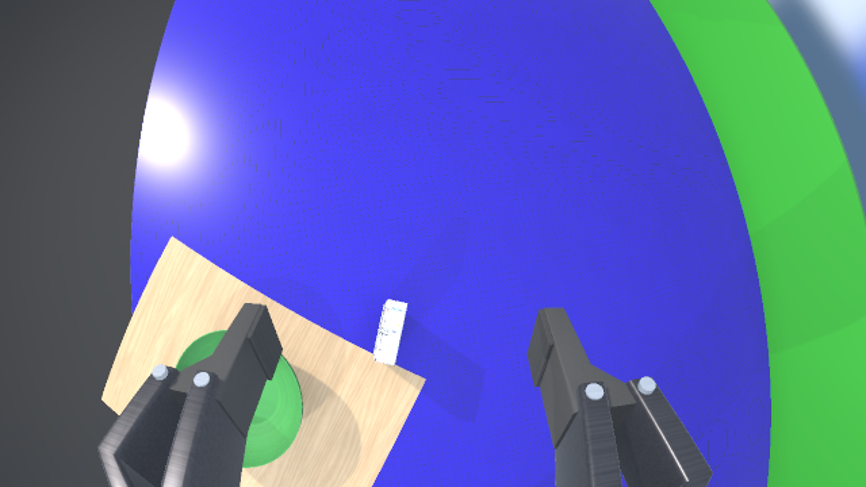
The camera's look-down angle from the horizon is 74°.
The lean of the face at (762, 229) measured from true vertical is 0°.
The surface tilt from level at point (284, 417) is 39°.
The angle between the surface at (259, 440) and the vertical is 49°.
